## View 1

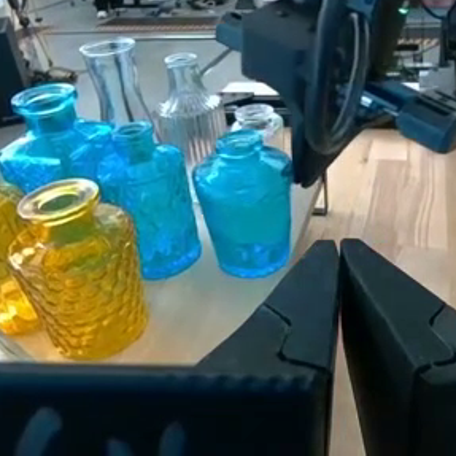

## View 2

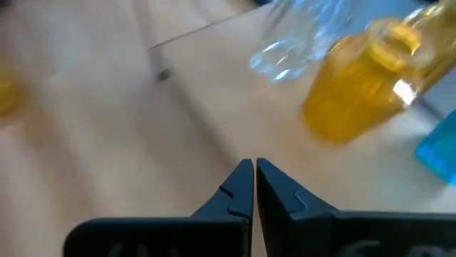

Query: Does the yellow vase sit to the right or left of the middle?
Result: Right
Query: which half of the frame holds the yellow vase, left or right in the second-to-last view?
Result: Left
